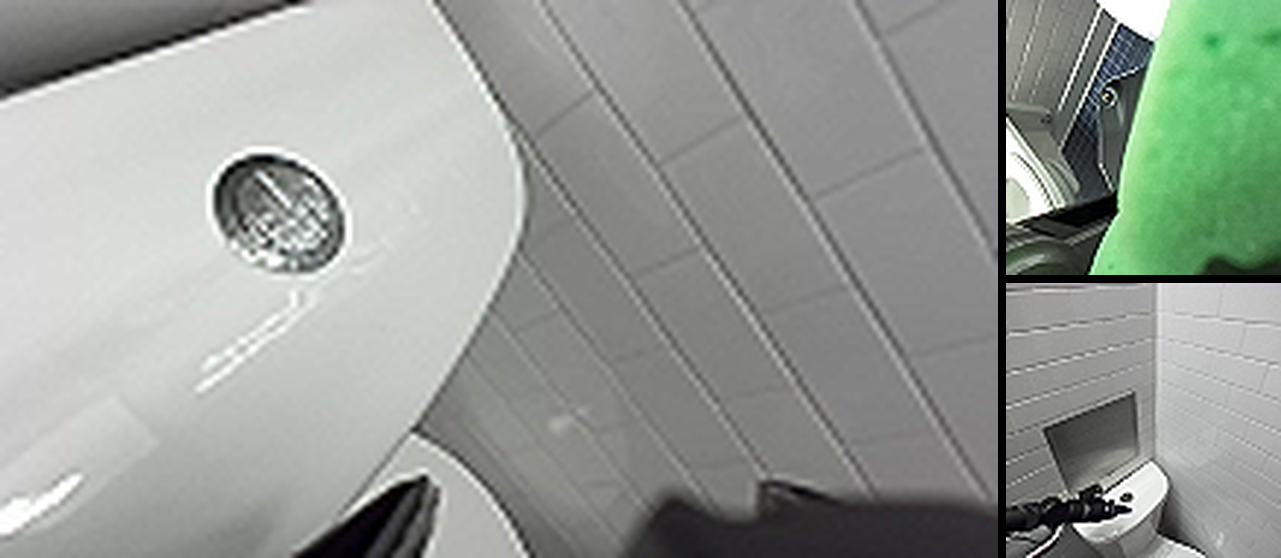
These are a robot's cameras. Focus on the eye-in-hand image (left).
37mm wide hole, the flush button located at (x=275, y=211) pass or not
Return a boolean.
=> False
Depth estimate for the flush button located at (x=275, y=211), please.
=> Roughly 23cm.
